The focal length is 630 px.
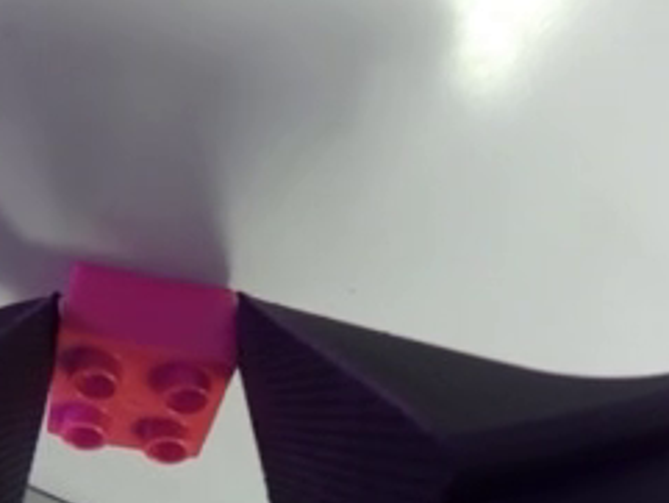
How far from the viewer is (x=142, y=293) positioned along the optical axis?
0.367 feet

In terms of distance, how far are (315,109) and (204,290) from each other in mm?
41

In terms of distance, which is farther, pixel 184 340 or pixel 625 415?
pixel 184 340

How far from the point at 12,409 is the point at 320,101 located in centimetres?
7.4

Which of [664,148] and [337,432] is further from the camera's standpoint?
[664,148]

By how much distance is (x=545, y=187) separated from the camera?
121 mm

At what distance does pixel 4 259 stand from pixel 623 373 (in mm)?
162

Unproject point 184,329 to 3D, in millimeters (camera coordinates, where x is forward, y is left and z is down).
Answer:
(133, 32, 17)

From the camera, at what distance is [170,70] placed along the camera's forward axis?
9.3 centimetres

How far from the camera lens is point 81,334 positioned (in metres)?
0.123

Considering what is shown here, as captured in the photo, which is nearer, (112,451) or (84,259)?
(84,259)

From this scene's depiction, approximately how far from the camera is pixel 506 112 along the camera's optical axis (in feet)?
0.359

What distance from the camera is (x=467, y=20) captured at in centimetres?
9.8

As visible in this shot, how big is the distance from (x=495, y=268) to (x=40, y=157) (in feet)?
0.303

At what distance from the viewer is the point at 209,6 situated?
8.8 cm

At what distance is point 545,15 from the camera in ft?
0.327

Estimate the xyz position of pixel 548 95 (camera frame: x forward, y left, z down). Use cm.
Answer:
(10.9, -4.0, -2.6)

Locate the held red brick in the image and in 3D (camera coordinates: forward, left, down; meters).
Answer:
[137, 382], at (0.132, 0.042, 0.029)
